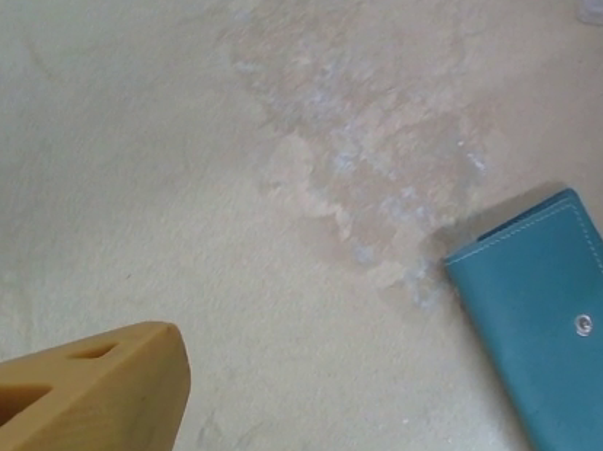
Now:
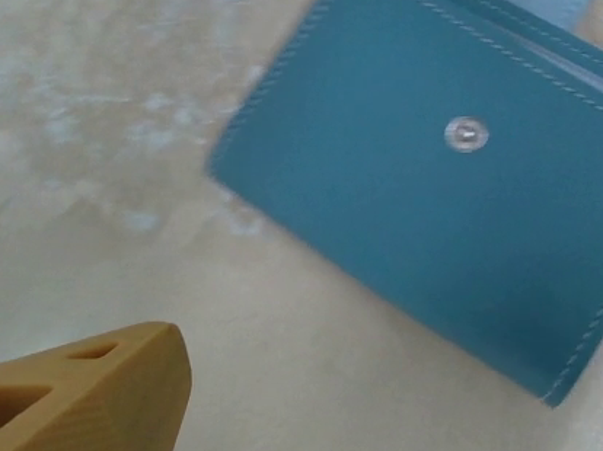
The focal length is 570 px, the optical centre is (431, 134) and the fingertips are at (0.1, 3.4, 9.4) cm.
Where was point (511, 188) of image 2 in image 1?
[592, 366]
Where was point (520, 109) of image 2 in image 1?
out of view
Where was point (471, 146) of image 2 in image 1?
[584, 333]
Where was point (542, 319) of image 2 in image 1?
[582, 442]
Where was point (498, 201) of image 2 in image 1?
[584, 369]
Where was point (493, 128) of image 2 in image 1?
[595, 330]
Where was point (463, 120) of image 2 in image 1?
[587, 317]
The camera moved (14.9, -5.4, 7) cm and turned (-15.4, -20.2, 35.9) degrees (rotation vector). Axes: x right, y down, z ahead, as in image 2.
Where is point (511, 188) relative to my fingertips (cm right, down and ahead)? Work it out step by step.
Same point in image 1: (592, 366)
Lens distortion: small
Without the rotation = (592, 366) rotated by (15.4, 20.2, -35.9) degrees = (901, 14)
Parallax in x = 901 - 511 = 390 px
Pixels from centre = 901 - 431 = 470 px
Depth = (focal length * move right - pixels from centre * move ahead) / parallax = (570 * 14.9 - 470 * 7) / 390 = (8493 - 3290) / 390 = 5203 / 390 = 13.3 cm
Right of the camera = (x - centre x) * depth / focal length = (511 - 431) * 13.3 / 570 = 1.9 cm
Down from the camera = (y - centre y) * depth / focal length = (188 - 134) * 13.3 / 570 = 1.3 cm
Offset = (right, down, depth) - fingertips = (1.9, 1.3, 13.3) - (0.1, 3.4, 9.4) = (1.8, -2.1, 3.9) cm
Between the fingers? no
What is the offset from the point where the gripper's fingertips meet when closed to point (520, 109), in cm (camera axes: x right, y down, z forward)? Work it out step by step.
Same point in image 1: out of view, so can't triangulate
Estimated depth ≈ 13.6 cm
Right of the camera = (x - centre x) * depth / focal length = (520 - 431) * 13.6 / 570 = 2.1 cm
Down from the camera = (y - centre y) * depth / focal length = (109 - 134) * 13.6 / 570 = -0.6 cm
Offset = (right, down, depth) - fingertips = (2.1, -0.6, 13.6) - (0.1, 3.4, 9.4) = (2.0, -4.0, 4.2) cm
Between the fingers? no
